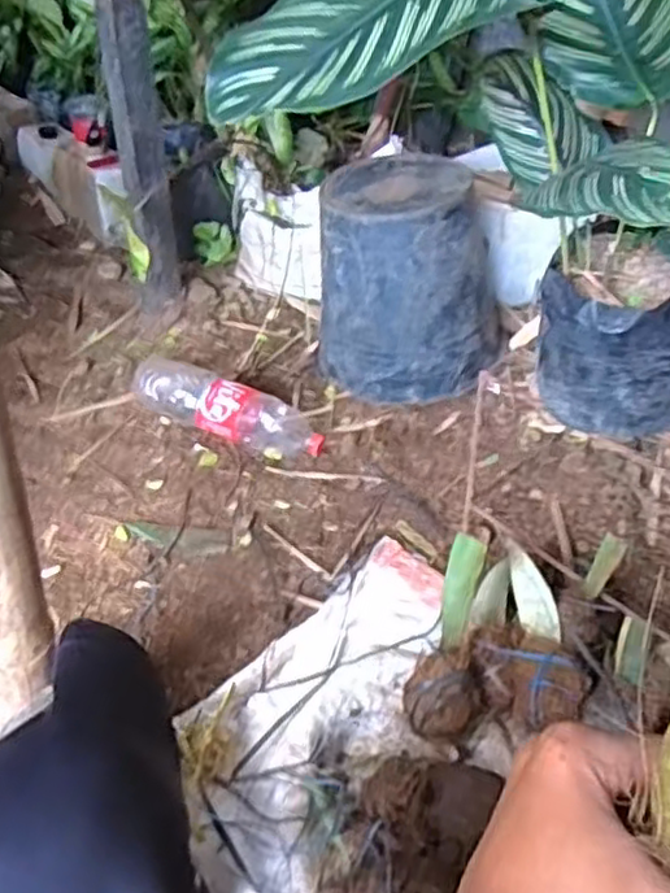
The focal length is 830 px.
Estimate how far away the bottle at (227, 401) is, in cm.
127.7
